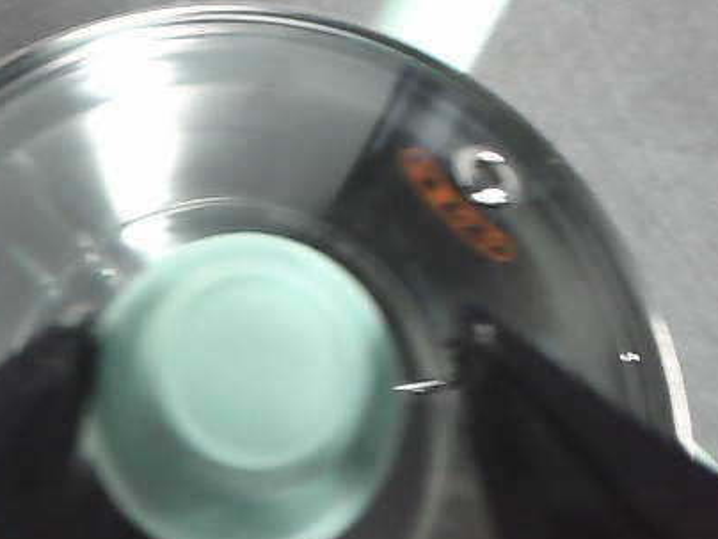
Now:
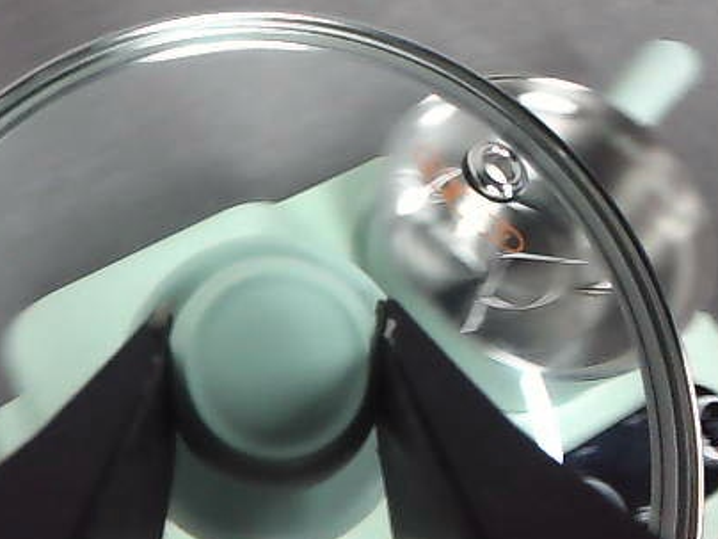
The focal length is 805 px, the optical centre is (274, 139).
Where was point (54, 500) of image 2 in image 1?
on the gripper
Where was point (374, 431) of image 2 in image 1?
on the gripper
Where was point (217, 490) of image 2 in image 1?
moved
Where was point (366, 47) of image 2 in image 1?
moved
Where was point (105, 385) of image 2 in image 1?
on the gripper
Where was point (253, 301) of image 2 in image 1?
moved
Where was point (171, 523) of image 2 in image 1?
moved
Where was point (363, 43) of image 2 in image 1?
moved
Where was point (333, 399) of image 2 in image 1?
moved
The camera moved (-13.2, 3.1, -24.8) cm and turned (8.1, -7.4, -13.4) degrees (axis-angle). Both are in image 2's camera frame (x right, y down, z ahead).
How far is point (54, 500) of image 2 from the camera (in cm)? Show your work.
In image 1: it moves with the camera, so can't triangulate
Depth ≈ 7.5 cm
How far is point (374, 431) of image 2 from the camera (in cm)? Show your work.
In image 1: it moves with the camera, so can't triangulate
Depth ≈ 11.1 cm
